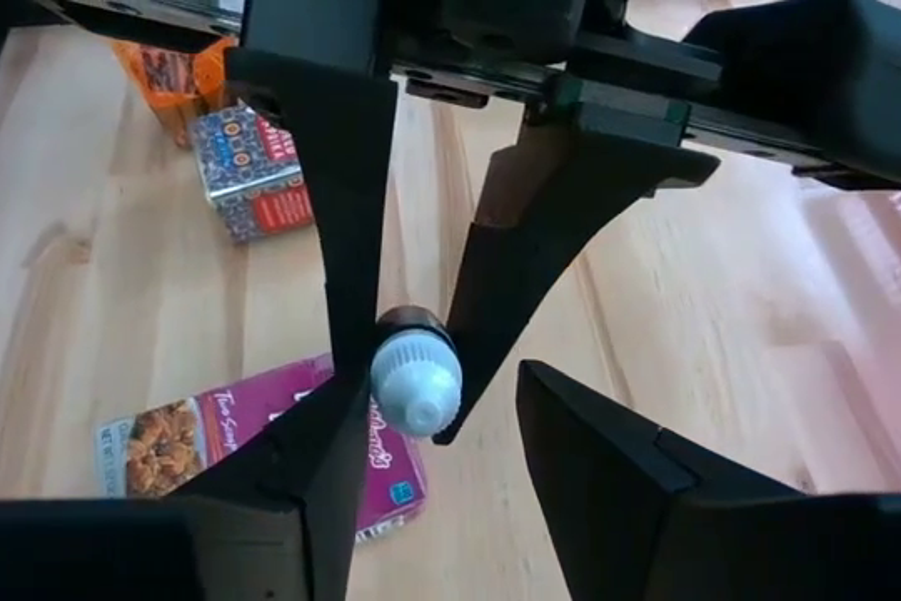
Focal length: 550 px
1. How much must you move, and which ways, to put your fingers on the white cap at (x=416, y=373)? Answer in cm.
0.8 centimeters to the left, then 0.9 centimeters up, then 0.9 centimeters back.
